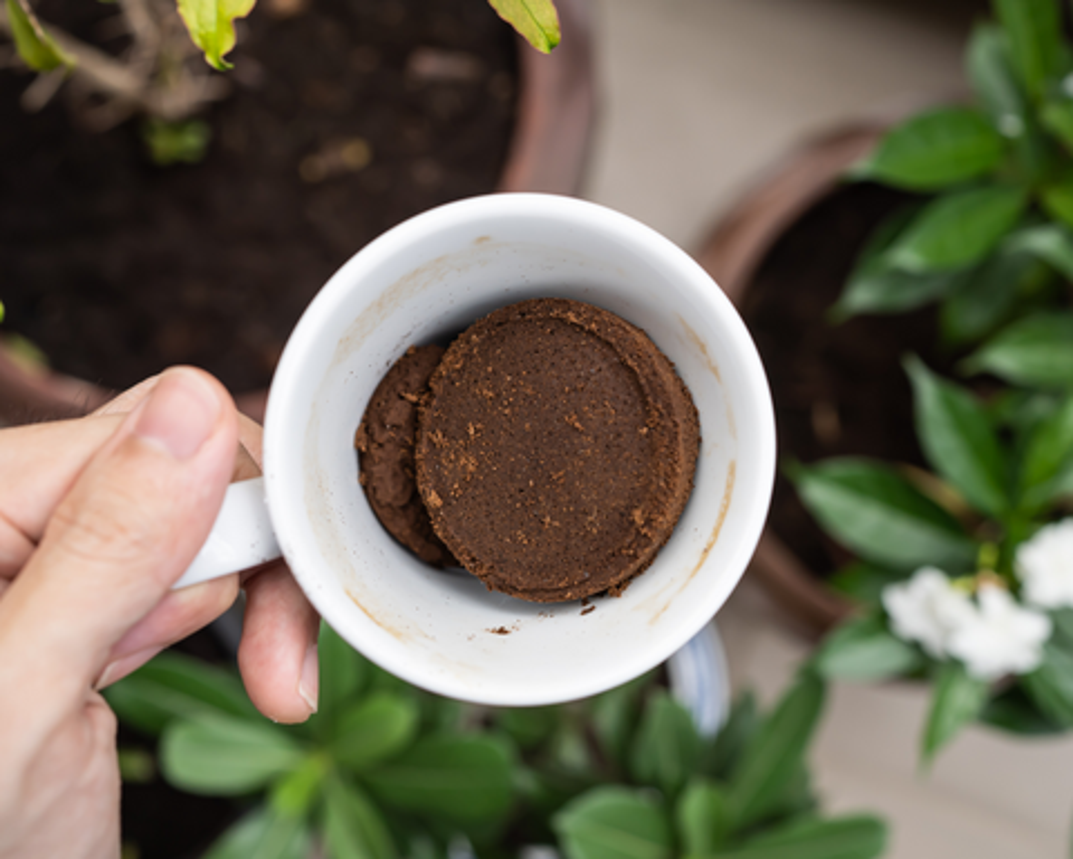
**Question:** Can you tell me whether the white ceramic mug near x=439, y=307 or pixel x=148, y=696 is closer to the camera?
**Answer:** The white ceramic mug near x=439, y=307 is closer to the camera.

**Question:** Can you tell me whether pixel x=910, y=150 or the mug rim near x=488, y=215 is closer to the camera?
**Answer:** The mug rim near x=488, y=215 is closer to the camera.

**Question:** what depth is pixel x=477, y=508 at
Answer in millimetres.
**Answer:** Roughly 199mm from the viewpoint.

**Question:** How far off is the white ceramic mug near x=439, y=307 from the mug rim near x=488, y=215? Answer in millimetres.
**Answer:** My estimate is 27mm.

